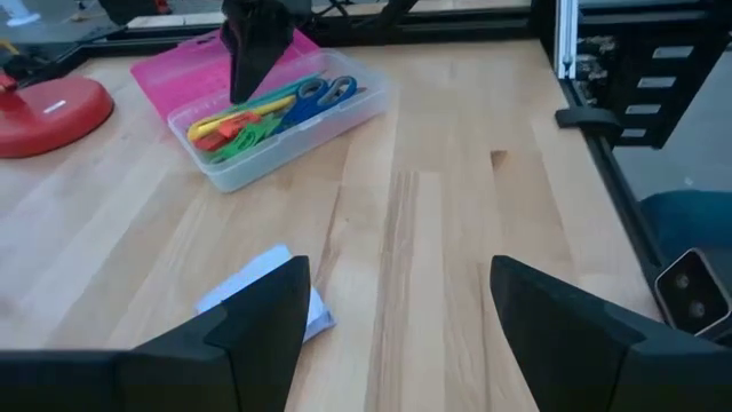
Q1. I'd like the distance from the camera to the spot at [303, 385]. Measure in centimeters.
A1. 22.5 cm from the camera.

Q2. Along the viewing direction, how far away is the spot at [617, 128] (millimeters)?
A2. 365 mm, roughly.

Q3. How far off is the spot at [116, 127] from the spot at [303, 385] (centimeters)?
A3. I'd say 41.7 cm.

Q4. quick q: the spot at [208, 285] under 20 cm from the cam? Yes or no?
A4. no

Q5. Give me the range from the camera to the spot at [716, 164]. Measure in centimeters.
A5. 136.7 cm or so.

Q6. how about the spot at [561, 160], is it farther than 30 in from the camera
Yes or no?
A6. no

